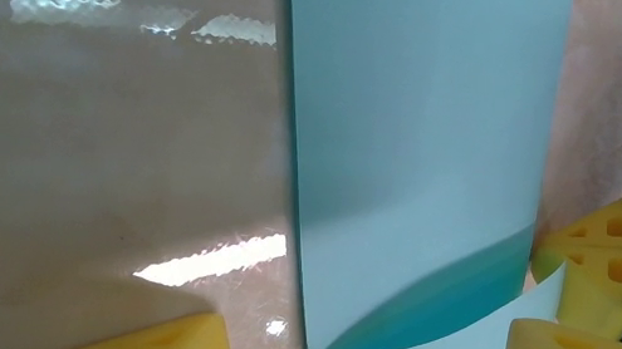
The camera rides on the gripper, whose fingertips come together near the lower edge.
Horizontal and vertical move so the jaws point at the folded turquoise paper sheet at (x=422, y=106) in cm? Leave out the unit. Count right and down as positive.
(1.3, -3.3)
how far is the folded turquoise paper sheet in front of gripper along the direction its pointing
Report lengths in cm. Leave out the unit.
4.0
